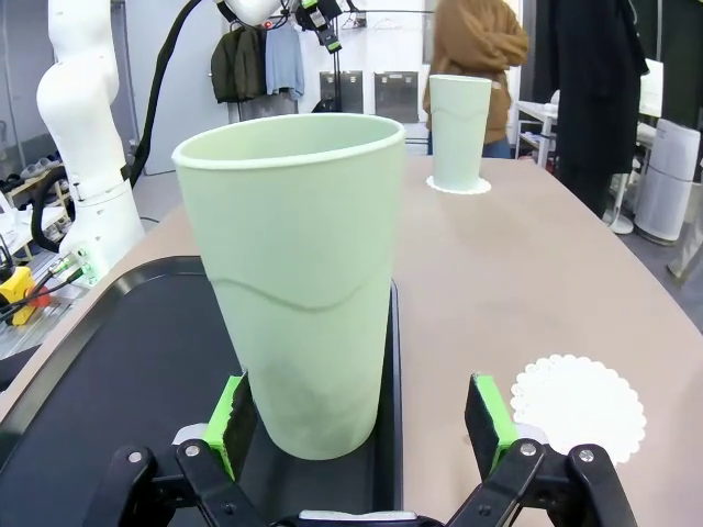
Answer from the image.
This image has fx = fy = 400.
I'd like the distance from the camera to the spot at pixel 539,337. About 277 mm.
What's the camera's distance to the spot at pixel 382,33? About 3276 mm.
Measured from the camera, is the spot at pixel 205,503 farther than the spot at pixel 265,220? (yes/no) No.
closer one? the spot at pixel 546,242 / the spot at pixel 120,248 The spot at pixel 546,242.
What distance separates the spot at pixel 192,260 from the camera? About 363 mm.
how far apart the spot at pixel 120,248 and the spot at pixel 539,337 About 631 mm.
